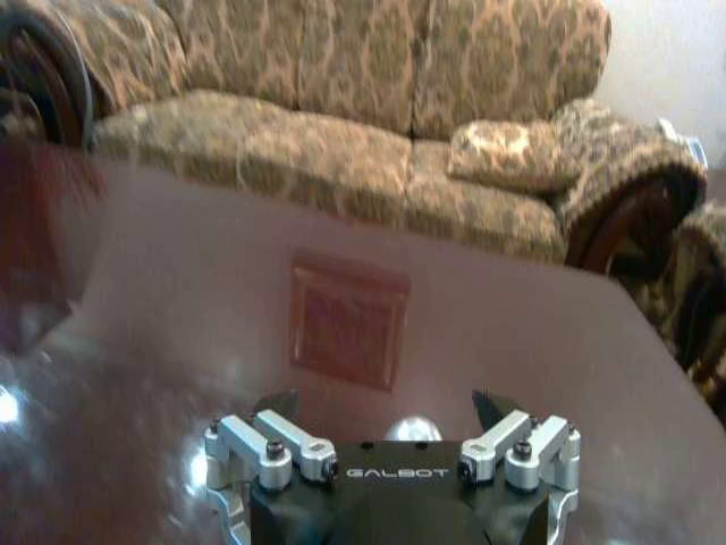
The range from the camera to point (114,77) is 135.8 cm.
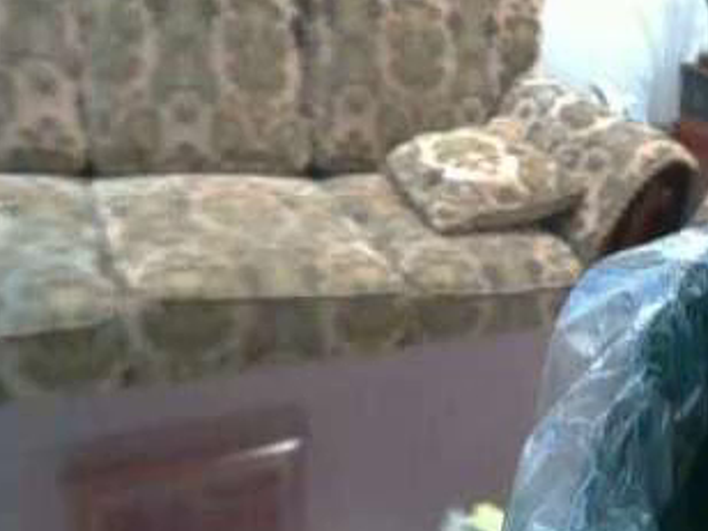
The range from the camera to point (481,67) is 232.2 cm.
